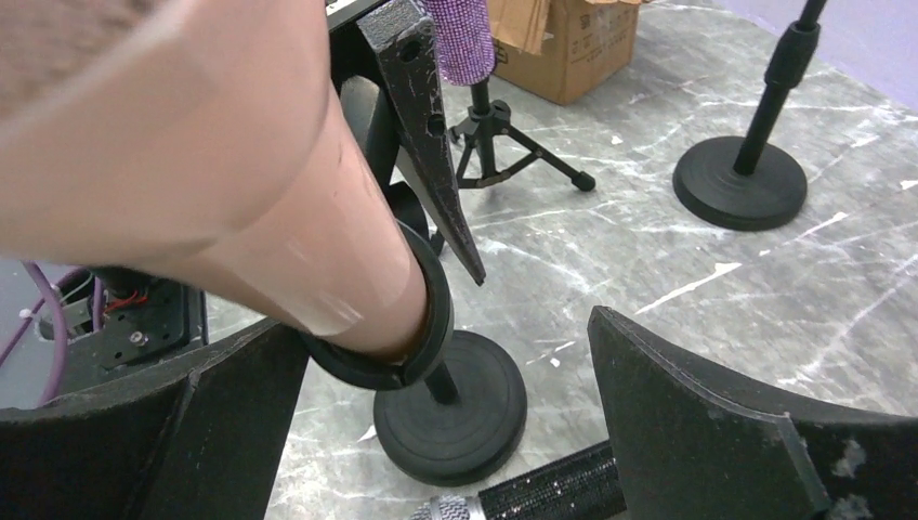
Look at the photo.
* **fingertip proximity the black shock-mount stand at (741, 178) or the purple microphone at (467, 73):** the purple microphone
